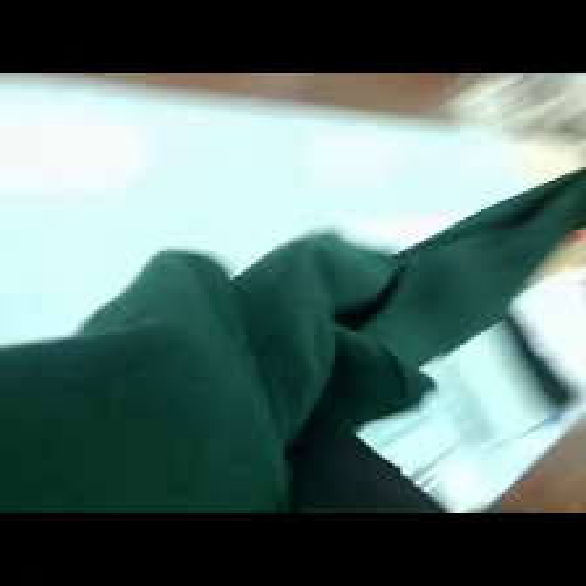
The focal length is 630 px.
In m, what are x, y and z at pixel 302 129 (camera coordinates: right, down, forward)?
(0.054, -0.323, 1.167)

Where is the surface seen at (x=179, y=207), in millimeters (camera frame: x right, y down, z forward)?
(-127, -128, 847)

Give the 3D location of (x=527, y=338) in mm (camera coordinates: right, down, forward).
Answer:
(517, 73, 1279)

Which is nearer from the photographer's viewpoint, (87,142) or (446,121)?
(87,142)

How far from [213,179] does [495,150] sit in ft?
3.778

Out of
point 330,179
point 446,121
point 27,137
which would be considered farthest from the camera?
point 446,121

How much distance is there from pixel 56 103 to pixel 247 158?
31.2 centimetres

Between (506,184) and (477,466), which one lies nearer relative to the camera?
(477,466)

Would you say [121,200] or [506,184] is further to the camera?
[506,184]

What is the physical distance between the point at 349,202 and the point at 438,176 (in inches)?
15.99

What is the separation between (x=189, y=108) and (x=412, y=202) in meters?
0.532

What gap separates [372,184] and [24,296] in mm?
776

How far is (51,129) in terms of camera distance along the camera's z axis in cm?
77.8

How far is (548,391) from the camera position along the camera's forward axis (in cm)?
123.1

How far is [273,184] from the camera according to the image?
1.017 metres

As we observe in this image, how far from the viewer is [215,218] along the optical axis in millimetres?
884

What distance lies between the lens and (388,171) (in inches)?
51.20

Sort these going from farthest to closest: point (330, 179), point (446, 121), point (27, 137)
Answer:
point (446, 121)
point (330, 179)
point (27, 137)

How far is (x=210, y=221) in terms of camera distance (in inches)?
34.36

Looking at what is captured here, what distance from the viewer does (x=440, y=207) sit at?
4.493 feet

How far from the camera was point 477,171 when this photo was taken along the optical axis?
63.61 inches

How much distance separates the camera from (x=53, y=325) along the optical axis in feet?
2.093

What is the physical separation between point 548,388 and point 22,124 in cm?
104.5
